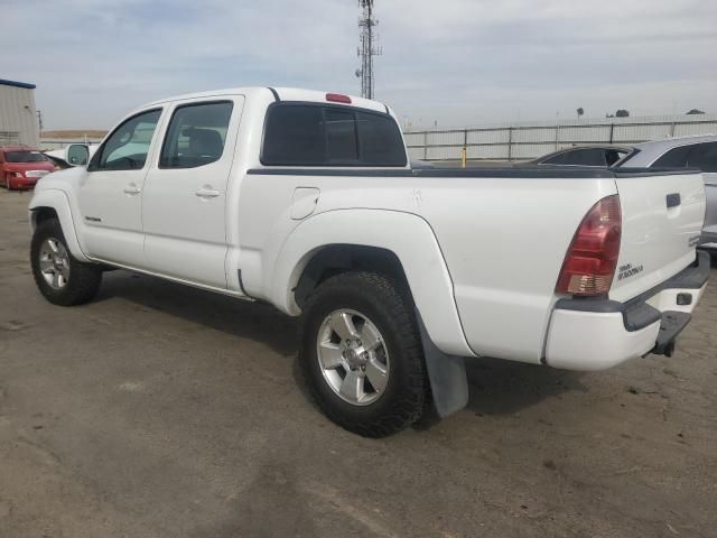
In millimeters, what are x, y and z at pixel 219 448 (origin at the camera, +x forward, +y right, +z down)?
(3105, -722, 931)

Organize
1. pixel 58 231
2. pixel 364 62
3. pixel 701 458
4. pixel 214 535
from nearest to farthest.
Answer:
pixel 214 535
pixel 701 458
pixel 58 231
pixel 364 62

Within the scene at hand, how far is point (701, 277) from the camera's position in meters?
3.31

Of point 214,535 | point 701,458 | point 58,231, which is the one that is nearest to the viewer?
point 214,535

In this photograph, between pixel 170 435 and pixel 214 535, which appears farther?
pixel 170 435

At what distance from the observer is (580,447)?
124 inches

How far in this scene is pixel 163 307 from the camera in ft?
19.1

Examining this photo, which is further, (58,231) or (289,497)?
(58,231)

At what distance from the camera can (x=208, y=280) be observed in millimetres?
4020

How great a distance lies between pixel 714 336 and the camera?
491 centimetres

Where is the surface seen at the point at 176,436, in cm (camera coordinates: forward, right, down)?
(322, -98, 90)

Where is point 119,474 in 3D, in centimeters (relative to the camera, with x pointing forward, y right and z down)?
(285, -113, 98)

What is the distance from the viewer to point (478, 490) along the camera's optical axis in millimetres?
2750

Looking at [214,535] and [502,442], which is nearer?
[214,535]

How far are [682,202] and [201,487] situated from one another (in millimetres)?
2788

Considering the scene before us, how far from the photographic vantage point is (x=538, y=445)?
3170 mm

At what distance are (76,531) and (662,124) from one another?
25.6 m

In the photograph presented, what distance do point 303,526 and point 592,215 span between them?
172cm

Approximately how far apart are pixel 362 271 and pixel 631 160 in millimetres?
5333

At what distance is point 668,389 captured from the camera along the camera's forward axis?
3.89 m

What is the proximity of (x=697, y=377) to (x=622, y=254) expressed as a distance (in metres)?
2.15

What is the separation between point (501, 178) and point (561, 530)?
1.48 m

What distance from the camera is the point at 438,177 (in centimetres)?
275
